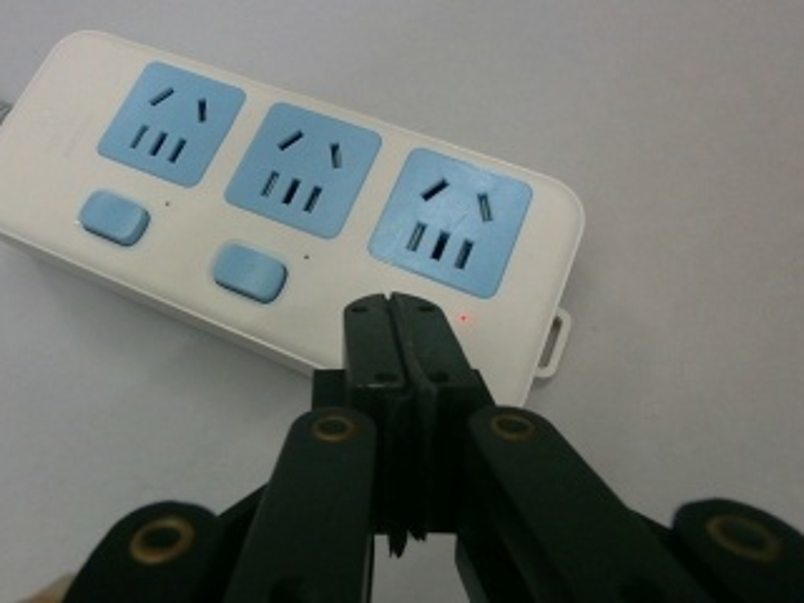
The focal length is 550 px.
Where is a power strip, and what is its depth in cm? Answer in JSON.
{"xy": [249, 207], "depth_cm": 14.6}
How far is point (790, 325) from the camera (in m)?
0.158
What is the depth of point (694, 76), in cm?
18.5
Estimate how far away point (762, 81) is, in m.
0.183
